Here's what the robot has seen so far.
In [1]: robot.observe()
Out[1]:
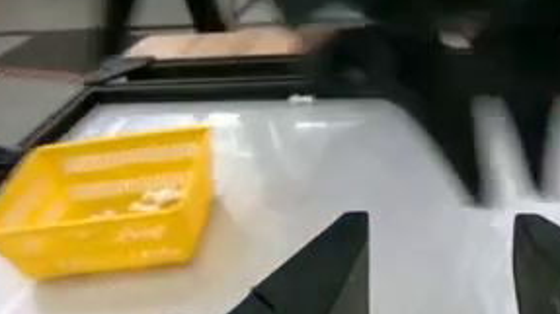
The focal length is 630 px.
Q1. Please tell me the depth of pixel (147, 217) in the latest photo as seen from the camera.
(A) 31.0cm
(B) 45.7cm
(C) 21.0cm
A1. (B) 45.7cm

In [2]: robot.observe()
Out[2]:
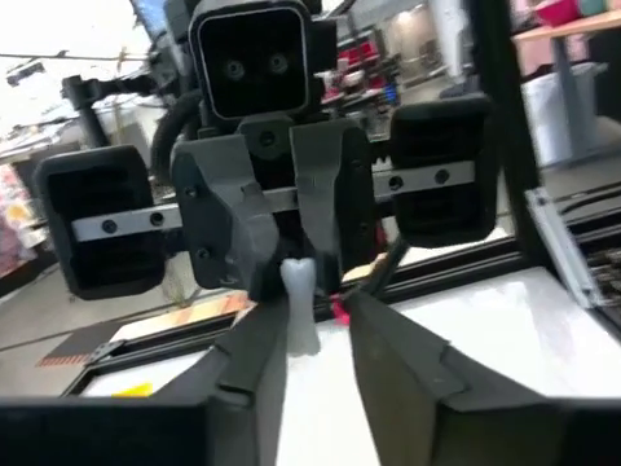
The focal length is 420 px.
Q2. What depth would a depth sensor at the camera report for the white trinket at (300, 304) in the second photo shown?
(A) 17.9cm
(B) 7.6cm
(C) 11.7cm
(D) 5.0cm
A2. (C) 11.7cm

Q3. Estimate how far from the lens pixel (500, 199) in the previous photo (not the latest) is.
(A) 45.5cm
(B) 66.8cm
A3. (A) 45.5cm

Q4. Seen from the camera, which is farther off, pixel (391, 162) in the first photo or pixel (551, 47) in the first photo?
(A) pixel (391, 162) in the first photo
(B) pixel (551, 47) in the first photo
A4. (A) pixel (391, 162) in the first photo

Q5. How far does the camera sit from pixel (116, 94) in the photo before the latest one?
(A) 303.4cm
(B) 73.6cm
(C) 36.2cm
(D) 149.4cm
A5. (B) 73.6cm

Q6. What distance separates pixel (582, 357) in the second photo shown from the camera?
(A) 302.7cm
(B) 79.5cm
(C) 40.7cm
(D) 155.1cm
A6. (C) 40.7cm

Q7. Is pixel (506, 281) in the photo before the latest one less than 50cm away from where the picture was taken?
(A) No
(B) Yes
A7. (B) Yes

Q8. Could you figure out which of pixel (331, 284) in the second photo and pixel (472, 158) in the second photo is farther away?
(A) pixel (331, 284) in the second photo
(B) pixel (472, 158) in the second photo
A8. (B) pixel (472, 158) in the second photo

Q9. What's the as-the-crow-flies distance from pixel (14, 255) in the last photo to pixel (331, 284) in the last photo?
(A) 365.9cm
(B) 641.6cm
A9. (B) 641.6cm

